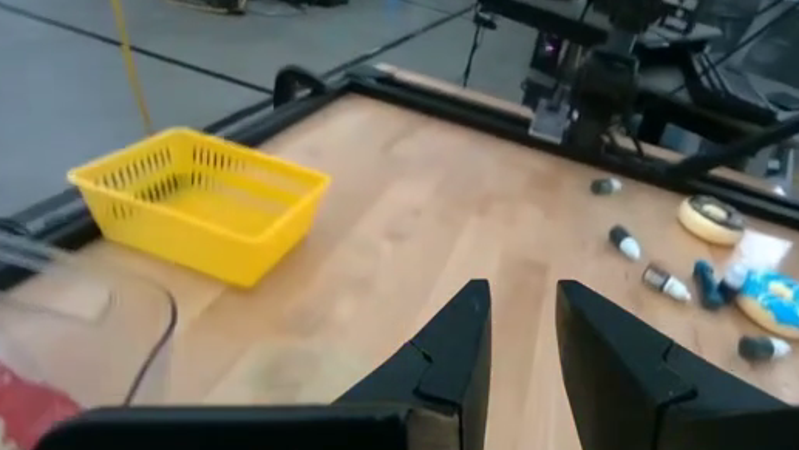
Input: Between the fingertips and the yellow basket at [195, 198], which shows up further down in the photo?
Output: The fingertips
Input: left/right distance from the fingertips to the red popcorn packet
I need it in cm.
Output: Left 20.5 cm
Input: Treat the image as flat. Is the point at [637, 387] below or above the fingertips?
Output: Below
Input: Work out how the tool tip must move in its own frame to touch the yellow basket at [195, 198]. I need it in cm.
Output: Left 26.2 cm, then down 8.7 cm, then forward 32.5 cm
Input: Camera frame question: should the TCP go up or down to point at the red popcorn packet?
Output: Down
